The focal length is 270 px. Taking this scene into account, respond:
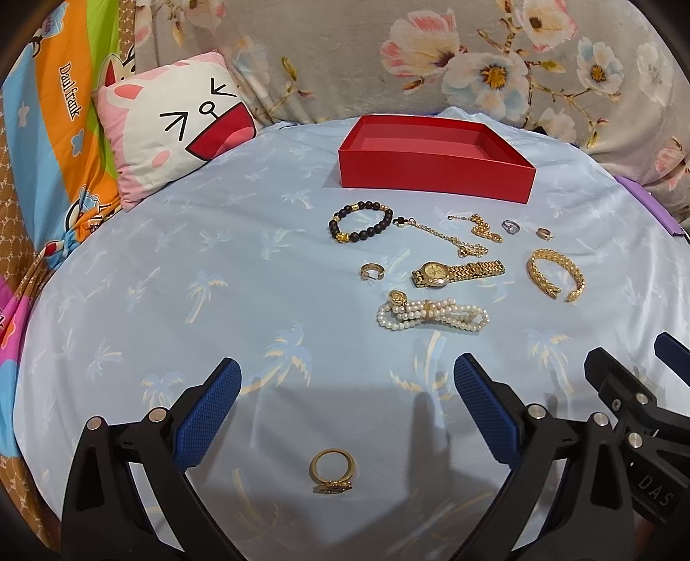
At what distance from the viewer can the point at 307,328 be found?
0.166 m

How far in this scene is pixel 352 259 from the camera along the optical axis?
0.693 ft

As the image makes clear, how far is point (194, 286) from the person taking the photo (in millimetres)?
202

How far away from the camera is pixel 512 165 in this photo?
241 mm

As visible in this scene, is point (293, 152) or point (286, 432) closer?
point (286, 432)

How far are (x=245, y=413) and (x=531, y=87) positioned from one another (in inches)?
30.31

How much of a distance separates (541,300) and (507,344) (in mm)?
57

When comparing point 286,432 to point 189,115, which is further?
point 189,115

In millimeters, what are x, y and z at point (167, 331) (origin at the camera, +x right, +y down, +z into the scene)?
(-138, 40, 168)

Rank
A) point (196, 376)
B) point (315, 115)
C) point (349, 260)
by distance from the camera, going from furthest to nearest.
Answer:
point (315, 115) > point (349, 260) > point (196, 376)

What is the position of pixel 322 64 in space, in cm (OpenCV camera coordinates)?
(-5.2, -49.8, 46.0)

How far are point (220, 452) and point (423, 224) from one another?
9.59 inches

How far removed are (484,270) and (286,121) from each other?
635mm

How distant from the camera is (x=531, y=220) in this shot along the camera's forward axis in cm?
24.3

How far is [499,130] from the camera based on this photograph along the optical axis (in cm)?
43.6

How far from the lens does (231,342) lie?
161 millimetres

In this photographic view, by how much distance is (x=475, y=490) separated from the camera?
8.5 centimetres
